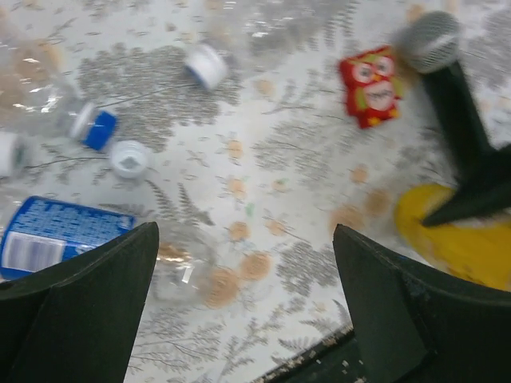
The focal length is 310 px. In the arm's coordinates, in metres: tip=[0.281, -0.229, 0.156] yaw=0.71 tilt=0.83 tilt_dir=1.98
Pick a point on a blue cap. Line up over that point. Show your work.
Blue cap: at (101, 131)
Going straight down, the gripper lands at: (201, 199)
Error right in the picture ≈ -0.077 m
Error up in the picture ≈ 0.055 m
Picture right, in the arm's axes = (cos(yaw), sin(yaw)) = (cos(0.71), sin(0.71)) = (0.758, 0.652)
Picture up, in the arm's axes = (-sin(yaw), cos(yaw)) = (-0.652, 0.758)
Move = error right × picture right + error up × picture up = -0.077 × (0.758, 0.652) + 0.055 × (-0.652, 0.758) = (-0.094, -0.009) m
Target = tip + move = (0.281, -0.229) + (-0.094, -0.009) = (0.187, -0.238) m
Distance to move = √((-0.094)² + (-0.009)²) = 0.094 m
Lined up before the move (within 0.02 m)? 0.094 ≥ 0.02, so no
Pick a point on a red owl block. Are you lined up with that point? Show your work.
Red owl block: at (368, 73)
Going straight down, the gripper lands at: (201, 199)
Error right in the picture ≈ 0.154 m
Error up in the picture ≈ 0.117 m
Picture right, in the arm's axes = (cos(yaw), sin(yaw)) = (cos(0.71), sin(0.71)) = (0.758, 0.652)
Picture up, in the arm's axes = (-sin(yaw), cos(yaw)) = (-0.652, 0.758)
Move = error right × picture right + error up × picture up = 0.154 × (0.758, 0.652) + 0.117 × (-0.652, 0.758) = (0.040, 0.189) m
Target = tip + move = (0.281, -0.229) + (0.040, 0.189) = (0.321, -0.040) m
Distance to move = √(0.040² + 0.189²) = 0.193 m
Lined up (within 0.02 m)? 0.193 ≥ 0.02, so no
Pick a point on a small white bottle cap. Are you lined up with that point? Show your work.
Small white bottle cap: at (13, 145)
Going straight down, the gripper lands at: (201, 199)
Error right in the picture ≈ -0.130 m
Error up in the picture ≈ 0.045 m
Picture right, in the arm's axes = (cos(yaw), sin(yaw)) = (cos(0.71), sin(0.71)) = (0.758, 0.652)
Picture up, in the arm's axes = (-sin(yaw), cos(yaw)) = (-0.652, 0.758)
Move = error right × picture right + error up × picture up = -0.130 × (0.758, 0.652) + 0.045 × (-0.652, 0.758) = (-0.128, -0.051) m
Target = tip + move = (0.281, -0.229) + (-0.128, -0.051) = (0.153, -0.280) m
Distance to move = √((-0.128)² + (-0.051)²) = 0.138 m
Lined up (within 0.02 m)? 0.138 ≥ 0.02, so no
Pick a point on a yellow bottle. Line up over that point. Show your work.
Yellow bottle: at (471, 249)
Going straight down, the gripper lands at: (201, 199)
Error right in the picture ≈ 0.170 m
Error up in the picture ≈ -0.026 m
Picture right, in the arm's axes = (cos(yaw), sin(yaw)) = (cos(0.71), sin(0.71)) = (0.758, 0.652)
Picture up, in the arm's axes = (-sin(yaw), cos(yaw)) = (-0.652, 0.758)
Move = error right × picture right + error up × picture up = 0.170 × (0.758, 0.652) + (-0.026) × (-0.652, 0.758) = (0.146, 0.091) m
Target = tip + move = (0.281, -0.229) + (0.146, 0.091) = (0.427, -0.138) m
Distance to move = √(0.146² + 0.091²) = 0.172 m
Lined up before the move (within 0.02 m)? 0.172 ≥ 0.02, so no
